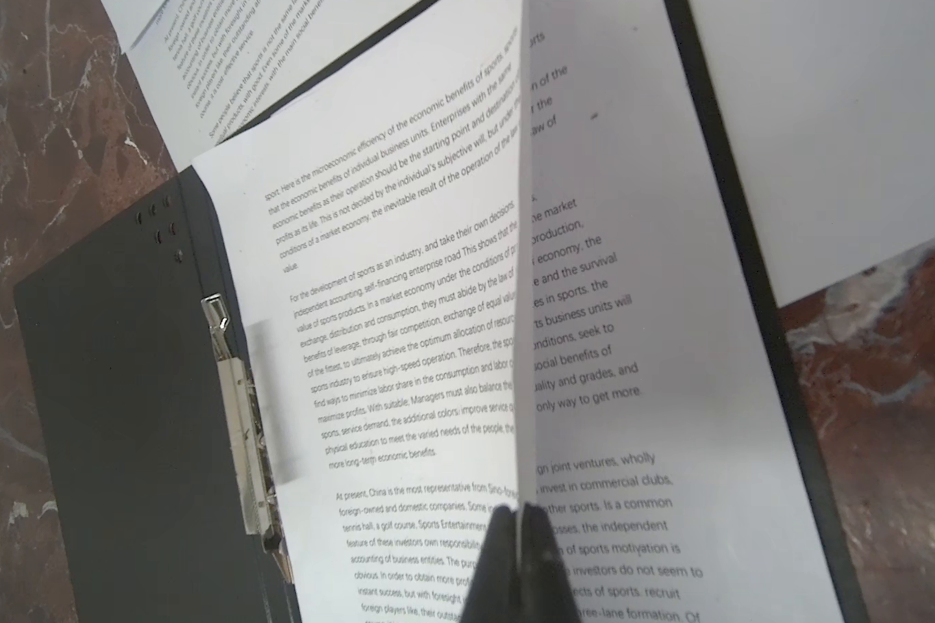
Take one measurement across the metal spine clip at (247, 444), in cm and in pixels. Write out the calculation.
Real span ≈ 12.1 cm
Opposite edges: (217, 293), (269, 553)
Apparent span = √((269 - 217)² + (553 - 293)²) = 265 px
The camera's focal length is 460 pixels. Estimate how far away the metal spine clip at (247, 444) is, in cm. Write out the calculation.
Distance = focal length × real span / apparent span = 460 × 12.1 / 265 = 21.0 cm
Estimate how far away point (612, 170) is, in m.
0.141
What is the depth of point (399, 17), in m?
0.175
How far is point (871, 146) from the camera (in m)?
0.113
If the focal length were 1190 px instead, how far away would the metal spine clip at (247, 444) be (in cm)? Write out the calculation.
Distance = focal length × real span / apparent span = 1190 × 12.1 / 265 = 54.3 cm
